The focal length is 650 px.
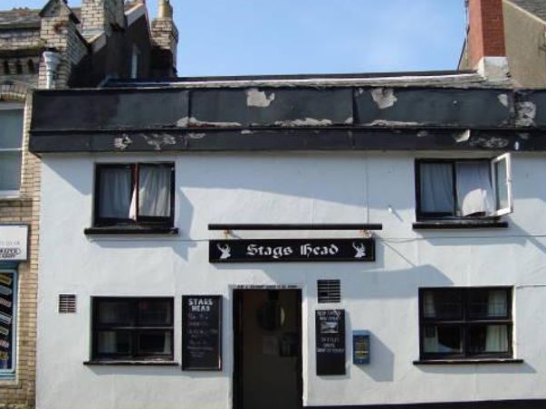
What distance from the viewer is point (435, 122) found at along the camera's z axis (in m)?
11.6

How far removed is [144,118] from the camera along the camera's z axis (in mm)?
11779

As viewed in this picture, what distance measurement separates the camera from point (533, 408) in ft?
36.0

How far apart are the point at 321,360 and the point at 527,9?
1094cm

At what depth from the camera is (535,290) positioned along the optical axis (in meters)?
11.2

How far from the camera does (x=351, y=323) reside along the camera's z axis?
439 inches

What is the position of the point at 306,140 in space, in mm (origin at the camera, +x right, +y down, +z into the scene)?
(591, -1122, 11496)

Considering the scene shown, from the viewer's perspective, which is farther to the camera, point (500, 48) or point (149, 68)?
point (149, 68)

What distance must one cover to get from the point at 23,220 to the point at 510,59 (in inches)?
507

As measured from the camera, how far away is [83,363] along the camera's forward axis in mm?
11242

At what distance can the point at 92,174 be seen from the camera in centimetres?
1179

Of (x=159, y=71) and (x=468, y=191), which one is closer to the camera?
(x=468, y=191)

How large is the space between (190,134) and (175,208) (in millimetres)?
1335

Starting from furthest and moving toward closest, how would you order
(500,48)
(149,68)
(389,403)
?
(149,68)
(500,48)
(389,403)

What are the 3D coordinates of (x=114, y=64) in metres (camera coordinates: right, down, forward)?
(-3.73, -3.30, 15.64)

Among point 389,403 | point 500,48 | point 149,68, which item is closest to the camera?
point 389,403

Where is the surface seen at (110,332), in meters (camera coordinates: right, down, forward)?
(-2.84, 2.25, 11.53)

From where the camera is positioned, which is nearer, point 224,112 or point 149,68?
point 224,112

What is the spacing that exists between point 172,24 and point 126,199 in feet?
33.0

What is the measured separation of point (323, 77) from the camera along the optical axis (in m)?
15.5

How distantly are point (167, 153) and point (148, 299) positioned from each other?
2.59 metres

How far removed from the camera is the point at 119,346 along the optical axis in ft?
37.7

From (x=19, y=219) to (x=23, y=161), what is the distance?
3.64ft
